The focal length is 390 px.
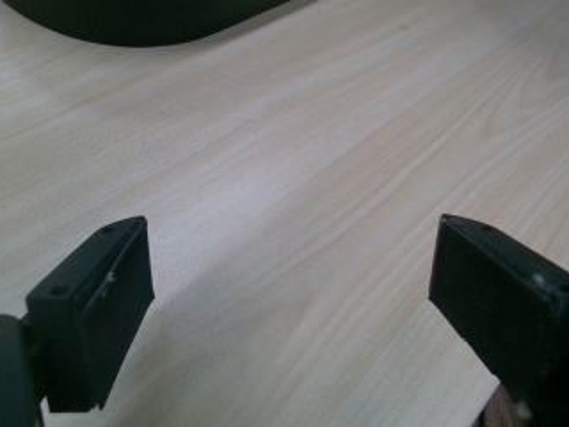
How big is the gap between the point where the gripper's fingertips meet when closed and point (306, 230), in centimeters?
4.4

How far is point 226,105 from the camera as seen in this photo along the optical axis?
0.572 feet

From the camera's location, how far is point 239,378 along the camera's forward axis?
4.93 inches

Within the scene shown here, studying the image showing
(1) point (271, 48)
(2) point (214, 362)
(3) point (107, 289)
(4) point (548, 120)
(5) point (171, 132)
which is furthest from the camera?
(4) point (548, 120)

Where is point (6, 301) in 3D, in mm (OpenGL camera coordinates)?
(-90, -28, -117)

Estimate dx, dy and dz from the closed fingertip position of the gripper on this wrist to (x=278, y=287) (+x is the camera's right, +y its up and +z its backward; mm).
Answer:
(-3, -20, -29)

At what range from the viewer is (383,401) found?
13.4cm

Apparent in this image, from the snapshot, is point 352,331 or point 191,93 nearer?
point 352,331

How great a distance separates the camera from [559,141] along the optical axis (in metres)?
0.223

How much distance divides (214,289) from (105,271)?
69mm

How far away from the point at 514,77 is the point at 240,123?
0.577 ft

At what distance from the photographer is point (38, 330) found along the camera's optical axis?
0.196ft

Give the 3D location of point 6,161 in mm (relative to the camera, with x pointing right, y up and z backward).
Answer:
(-105, 20, -136)

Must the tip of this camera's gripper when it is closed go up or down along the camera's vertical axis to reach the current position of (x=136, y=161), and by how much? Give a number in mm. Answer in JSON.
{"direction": "up", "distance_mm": 29}

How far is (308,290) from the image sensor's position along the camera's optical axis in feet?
0.477

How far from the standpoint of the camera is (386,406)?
0.134m

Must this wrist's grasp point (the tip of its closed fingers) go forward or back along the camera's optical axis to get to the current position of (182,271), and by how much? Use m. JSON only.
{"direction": "forward", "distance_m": 0.022}

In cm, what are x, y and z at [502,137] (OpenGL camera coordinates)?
(11.5, 4.0, -21.3)

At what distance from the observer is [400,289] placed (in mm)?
156

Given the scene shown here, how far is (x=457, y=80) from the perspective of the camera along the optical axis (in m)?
0.225

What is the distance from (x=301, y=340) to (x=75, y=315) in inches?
3.57

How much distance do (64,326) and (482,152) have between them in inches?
8.04

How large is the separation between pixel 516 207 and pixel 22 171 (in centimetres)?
21.6

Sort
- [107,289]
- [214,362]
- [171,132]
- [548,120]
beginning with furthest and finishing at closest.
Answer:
1. [548,120]
2. [171,132]
3. [214,362]
4. [107,289]

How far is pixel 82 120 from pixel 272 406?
131 mm

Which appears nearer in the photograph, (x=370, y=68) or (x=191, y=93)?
(x=191, y=93)

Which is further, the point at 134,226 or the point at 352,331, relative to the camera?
the point at 352,331
